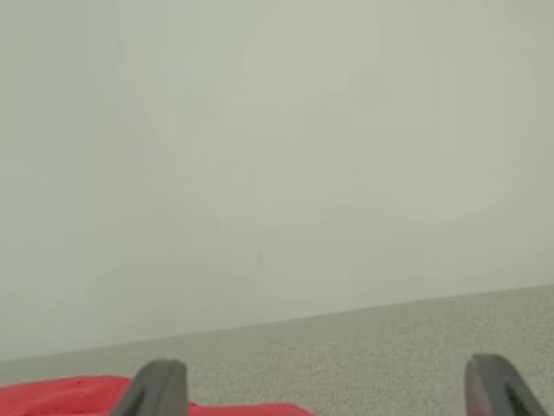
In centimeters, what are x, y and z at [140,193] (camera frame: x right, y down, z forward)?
(-12.1, -1.1, 66.1)

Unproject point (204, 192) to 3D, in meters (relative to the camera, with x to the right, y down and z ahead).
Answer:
(-0.063, -0.012, 0.650)

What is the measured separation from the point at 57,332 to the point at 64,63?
250 mm

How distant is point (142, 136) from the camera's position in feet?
2.132

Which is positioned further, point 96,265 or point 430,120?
point 96,265

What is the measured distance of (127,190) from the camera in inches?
26.06

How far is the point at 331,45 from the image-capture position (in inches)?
23.92

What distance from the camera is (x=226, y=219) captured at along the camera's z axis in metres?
0.653

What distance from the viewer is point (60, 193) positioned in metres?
0.673

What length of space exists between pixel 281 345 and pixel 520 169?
0.932ft

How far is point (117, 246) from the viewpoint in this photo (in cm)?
67.5

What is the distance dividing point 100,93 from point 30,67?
0.062 meters

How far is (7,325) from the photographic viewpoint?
712 millimetres

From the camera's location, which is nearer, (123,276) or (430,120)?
(430,120)

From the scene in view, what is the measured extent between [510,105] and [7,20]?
0.424 m

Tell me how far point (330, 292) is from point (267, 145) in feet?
0.467

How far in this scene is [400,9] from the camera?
0.593 meters

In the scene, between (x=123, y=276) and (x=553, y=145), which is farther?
(x=123, y=276)

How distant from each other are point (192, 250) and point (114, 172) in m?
0.095

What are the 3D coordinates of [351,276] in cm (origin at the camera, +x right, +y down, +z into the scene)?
(6.9, 6.2, 64.4)

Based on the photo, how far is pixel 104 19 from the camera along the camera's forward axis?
0.635 meters
